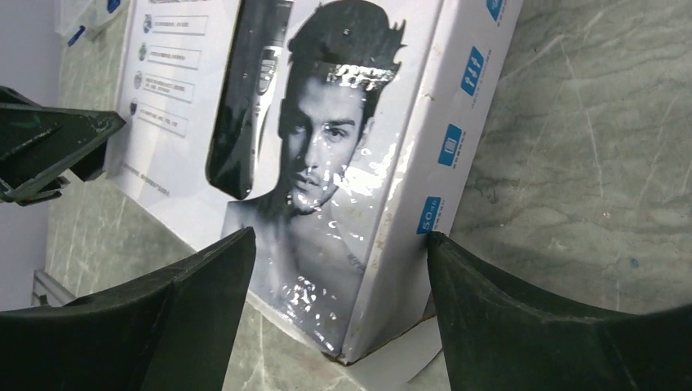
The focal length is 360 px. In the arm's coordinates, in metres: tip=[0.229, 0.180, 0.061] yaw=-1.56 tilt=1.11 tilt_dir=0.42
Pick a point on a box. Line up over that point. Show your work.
Box: at (306, 142)
Where the gripper would land: (338, 238)
Offset right in the image ≈ -0.008 m
Offset up in the image ≈ 0.040 m
Image right, in the arm's axes = (cos(yaw), sin(yaw)) = (cos(-1.56), sin(-1.56)) = (0.011, -1.000)
Image up, in the arm's axes = (-sin(yaw), cos(yaw)) = (1.000, 0.011)
Move = offset right × image right + offset up × image up = -0.008 × (0.011, -1.000) + 0.040 × (1.000, 0.011) = (0.040, 0.008) m
Goal = tip + move = (0.229, 0.180) + (0.040, 0.008) = (0.269, 0.188) m
Length of the move = √(0.040² + 0.008²) = 0.041 m
Lined up before the move (within 0.02 m)? 0.041 ≥ 0.02, so no
